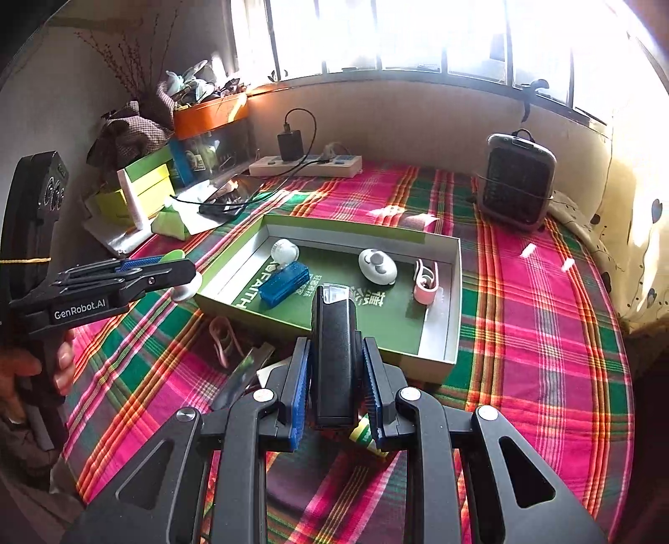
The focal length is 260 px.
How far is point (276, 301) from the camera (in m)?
0.244
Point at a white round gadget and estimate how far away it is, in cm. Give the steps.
Position in the image: (377, 267)
Endpoints: (359, 267), (396, 267)
Span in the image = 396 - 359 = 37 px
Real span: about 3.7 cm
Distance = focal length * real span / span in the image = 260 * 3.7 / 37 = 26.0 cm
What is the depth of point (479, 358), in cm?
18.3
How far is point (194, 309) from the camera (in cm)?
25.7
